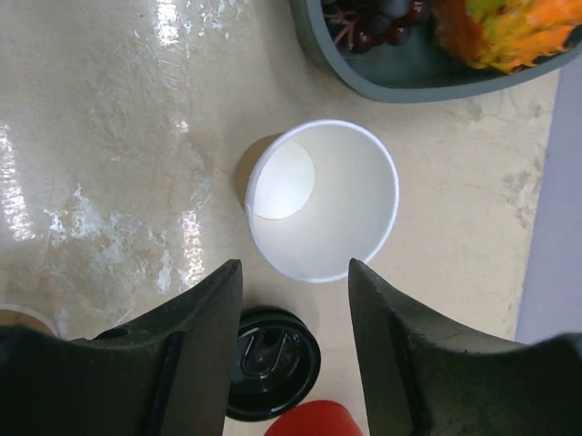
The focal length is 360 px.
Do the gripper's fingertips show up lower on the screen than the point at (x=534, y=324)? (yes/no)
No.
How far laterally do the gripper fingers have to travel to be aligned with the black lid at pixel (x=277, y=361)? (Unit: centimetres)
1.6 centimetres to the left.
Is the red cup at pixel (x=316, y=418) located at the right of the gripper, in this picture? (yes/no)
Yes.
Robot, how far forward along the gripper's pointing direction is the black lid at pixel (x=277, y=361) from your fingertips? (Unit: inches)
0.8 inches.
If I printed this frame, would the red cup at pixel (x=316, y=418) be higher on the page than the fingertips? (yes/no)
No.
